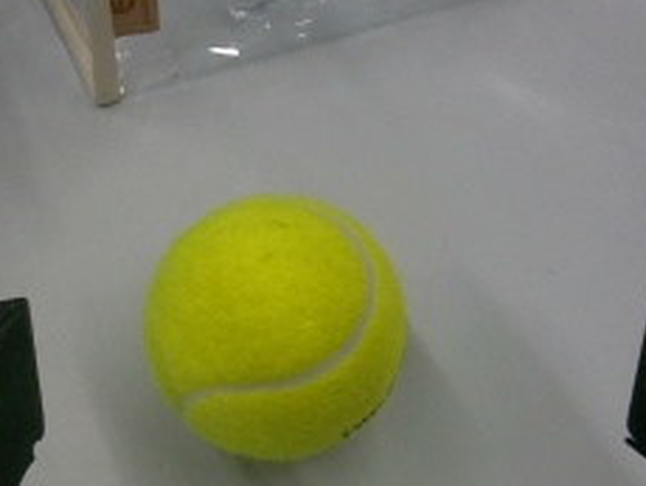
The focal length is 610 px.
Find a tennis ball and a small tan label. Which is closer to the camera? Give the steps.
Tennis ball: at (273, 318), depth ≈ 12.6 cm
Small tan label: at (124, 7), depth ≈ 21.9 cm
Comparison: 12.6 < 21.9
Closer: tennis ball
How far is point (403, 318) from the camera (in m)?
0.149
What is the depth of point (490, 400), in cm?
18.4
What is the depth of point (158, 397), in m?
0.182
